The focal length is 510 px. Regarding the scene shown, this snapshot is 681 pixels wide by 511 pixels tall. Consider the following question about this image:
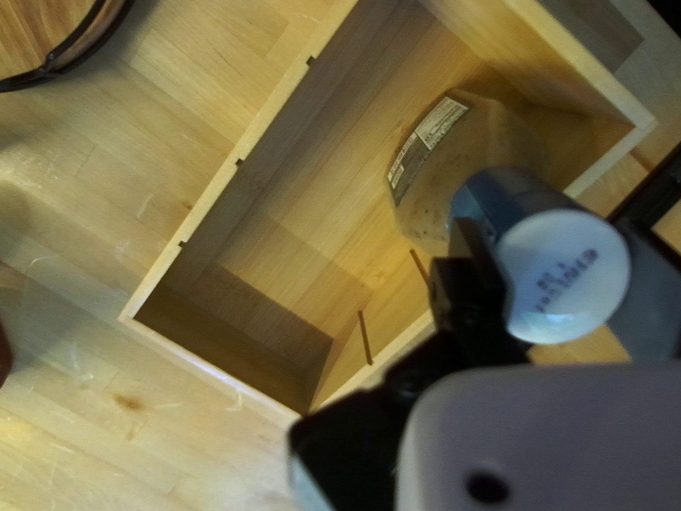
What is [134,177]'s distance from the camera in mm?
351

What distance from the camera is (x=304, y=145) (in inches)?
13.45

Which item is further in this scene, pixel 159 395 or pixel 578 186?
pixel 159 395

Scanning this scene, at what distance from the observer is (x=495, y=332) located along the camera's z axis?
0.384 feet

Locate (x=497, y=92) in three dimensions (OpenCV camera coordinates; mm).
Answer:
(104, -108, 337)

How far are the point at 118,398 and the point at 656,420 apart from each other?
16.25 inches

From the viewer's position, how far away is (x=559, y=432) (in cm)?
7.9

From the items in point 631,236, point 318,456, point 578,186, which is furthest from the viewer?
point 578,186

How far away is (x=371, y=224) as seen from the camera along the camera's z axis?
365 millimetres

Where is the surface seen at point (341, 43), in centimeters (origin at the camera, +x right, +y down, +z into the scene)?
(0.1, -13.3, 31.9)

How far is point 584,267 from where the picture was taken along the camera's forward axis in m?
0.15

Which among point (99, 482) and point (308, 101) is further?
point (99, 482)

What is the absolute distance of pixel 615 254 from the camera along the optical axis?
0.15 m

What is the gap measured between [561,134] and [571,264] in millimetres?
163

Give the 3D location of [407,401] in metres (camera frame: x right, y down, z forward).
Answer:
(0.014, 0.030, 0.106)

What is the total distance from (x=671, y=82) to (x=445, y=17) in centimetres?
17.3

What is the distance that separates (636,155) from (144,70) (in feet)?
1.12

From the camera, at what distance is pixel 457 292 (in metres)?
0.14

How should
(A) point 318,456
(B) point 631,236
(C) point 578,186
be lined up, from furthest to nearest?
(C) point 578,186 > (B) point 631,236 > (A) point 318,456

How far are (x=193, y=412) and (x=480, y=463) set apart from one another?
0.39m

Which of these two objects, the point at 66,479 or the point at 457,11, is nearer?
the point at 457,11

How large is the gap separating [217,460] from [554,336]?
1.189 feet

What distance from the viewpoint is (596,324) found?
15.5cm
